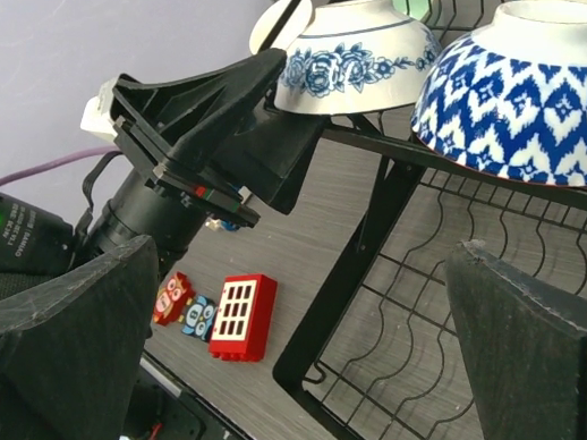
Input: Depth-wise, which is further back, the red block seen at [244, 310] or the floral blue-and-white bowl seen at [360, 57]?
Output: The red block.
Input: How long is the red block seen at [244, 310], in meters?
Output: 0.102 meters.
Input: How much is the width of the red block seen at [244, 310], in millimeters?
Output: 70 millimeters.
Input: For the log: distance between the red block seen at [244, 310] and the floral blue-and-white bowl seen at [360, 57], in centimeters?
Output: 39.7 centimeters.
